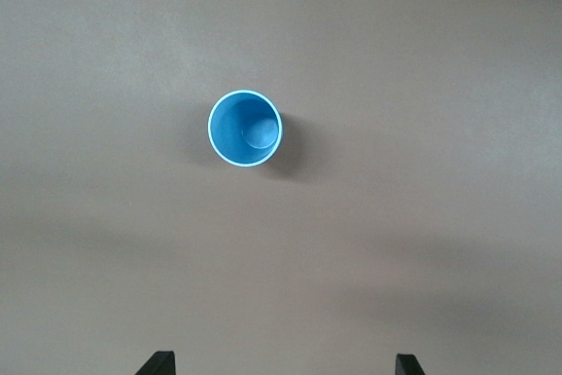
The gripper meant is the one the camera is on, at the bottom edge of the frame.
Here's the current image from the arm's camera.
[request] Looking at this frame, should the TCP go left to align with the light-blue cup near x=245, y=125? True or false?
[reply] True.
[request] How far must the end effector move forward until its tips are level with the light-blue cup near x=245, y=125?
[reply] 0.346 metres.
